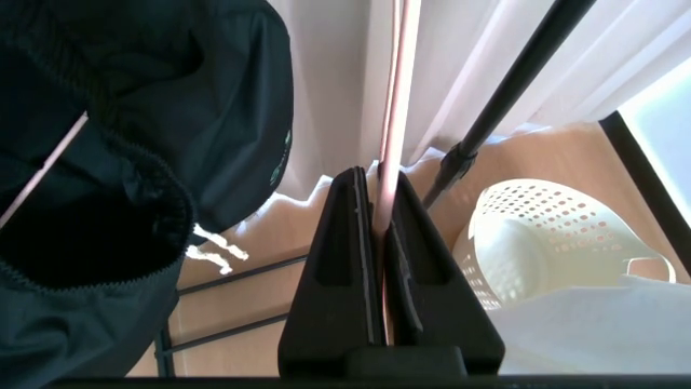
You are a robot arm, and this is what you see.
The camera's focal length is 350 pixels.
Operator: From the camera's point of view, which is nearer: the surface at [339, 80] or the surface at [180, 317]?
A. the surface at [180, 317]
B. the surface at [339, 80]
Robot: B. the surface at [339, 80]
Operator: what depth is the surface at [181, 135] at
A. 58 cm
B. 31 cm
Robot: B. 31 cm
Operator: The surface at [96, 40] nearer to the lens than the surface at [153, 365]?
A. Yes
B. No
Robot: A. Yes
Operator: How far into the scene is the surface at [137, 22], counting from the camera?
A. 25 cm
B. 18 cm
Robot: A. 25 cm
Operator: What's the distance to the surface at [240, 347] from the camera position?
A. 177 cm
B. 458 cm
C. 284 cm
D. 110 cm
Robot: D. 110 cm
